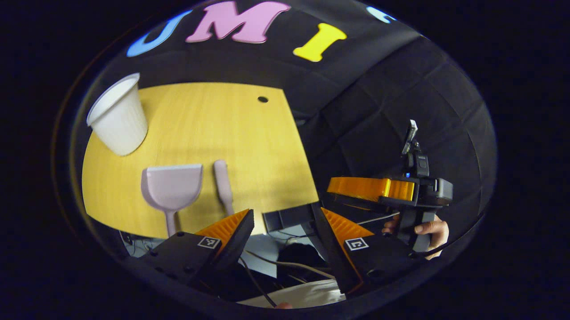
camera range to the point at column 227, row 250	2.7 inches
the point at column 205, row 249 depth value	2.3 inches
the point at column 197, row 253 z-depth	2.1 inches
distance from the point at column 227, row 250 to the point at column 197, row 253	0.8 inches
